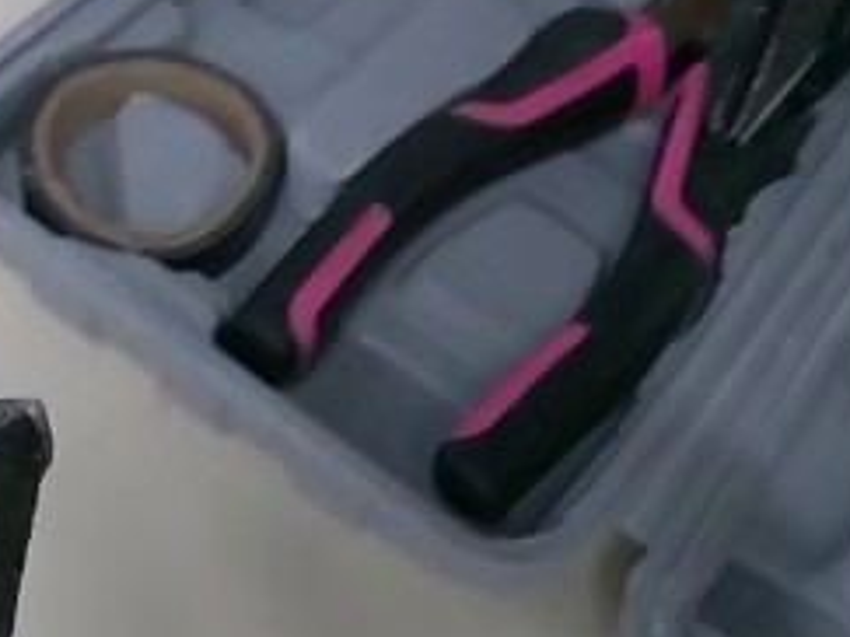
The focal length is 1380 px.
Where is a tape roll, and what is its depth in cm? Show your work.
Pixel: (89, 96)
Edges: (30, 116), (278, 190)
Apparent size = sqrt((278 - 30)^2 + (190 - 116)^2) = 259 px
Real size ≈ 4.2 cm
Depth = focal length * real size / apparent size = 1380 * 4.2 / 259 = 22.4 cm
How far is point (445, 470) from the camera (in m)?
0.20
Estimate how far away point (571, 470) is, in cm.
20.5
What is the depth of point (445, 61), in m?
0.25
